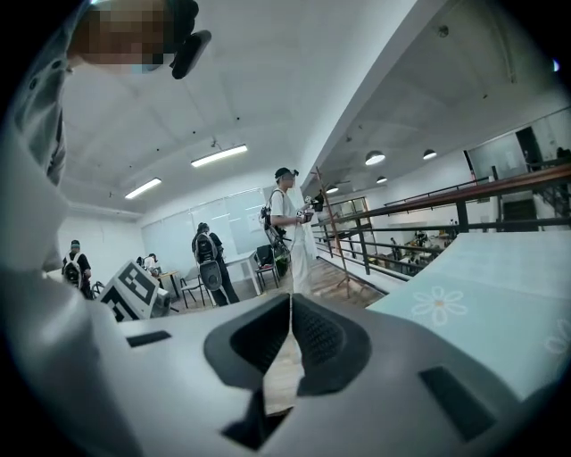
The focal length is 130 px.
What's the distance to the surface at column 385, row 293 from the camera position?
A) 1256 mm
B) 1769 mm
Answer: A)
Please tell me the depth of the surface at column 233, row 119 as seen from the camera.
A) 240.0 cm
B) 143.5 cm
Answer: A)
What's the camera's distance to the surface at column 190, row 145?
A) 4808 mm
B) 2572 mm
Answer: B)
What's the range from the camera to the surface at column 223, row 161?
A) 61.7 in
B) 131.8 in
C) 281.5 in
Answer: B)
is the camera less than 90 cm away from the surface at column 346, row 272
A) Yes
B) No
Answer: B)
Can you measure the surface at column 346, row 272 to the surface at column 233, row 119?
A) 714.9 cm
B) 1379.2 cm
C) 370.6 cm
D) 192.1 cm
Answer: C)
